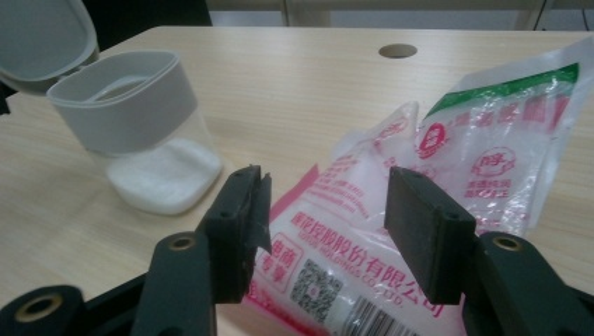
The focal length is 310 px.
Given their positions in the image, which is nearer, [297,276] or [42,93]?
[297,276]

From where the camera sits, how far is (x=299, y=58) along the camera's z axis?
433 mm

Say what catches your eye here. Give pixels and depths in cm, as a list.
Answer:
- bag (357, 219): 14.7 cm

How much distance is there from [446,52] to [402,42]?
0.064 meters

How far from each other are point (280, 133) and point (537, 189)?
0.703ft

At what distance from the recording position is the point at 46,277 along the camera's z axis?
0.706 ft

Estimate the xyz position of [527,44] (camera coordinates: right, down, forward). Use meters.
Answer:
(0.282, -0.152, 0.369)

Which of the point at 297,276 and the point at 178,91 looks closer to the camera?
the point at 297,276

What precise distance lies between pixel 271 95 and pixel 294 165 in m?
0.132

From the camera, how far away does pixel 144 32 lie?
636mm

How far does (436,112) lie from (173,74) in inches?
7.07

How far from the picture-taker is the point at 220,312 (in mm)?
180

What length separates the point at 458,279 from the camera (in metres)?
0.072

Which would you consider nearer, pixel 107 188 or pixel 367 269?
pixel 367 269

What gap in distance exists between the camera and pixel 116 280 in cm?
20.6

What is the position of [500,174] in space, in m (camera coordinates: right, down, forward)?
(0.098, 0.003, 0.144)

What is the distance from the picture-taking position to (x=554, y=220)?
0.629 feet

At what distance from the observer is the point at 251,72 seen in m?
0.422
